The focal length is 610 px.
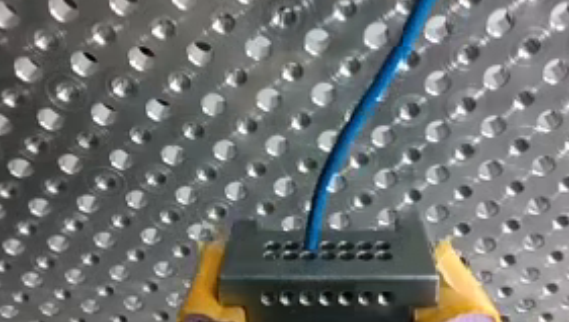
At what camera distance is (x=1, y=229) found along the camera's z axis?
0.863 feet

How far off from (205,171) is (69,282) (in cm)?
9.2

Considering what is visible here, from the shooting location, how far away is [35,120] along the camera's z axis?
0.230 metres

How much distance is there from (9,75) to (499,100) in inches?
6.79

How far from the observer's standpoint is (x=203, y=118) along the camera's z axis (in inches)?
8.88

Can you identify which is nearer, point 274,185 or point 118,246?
point 274,185

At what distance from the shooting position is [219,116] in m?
0.225

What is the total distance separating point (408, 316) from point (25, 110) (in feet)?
0.556

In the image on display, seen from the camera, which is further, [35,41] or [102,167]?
[102,167]

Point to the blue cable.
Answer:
(361, 108)

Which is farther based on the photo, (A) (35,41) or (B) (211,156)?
(B) (211,156)

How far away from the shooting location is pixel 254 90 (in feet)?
0.715

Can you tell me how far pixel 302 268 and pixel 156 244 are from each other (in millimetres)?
160

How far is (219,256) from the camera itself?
0.130 m

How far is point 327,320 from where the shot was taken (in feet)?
0.382

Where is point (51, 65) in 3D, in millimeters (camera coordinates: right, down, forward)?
(-80, -33, 216)

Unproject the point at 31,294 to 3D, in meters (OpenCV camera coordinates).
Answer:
(-0.116, 0.062, 0.286)

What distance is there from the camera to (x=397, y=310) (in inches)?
4.51
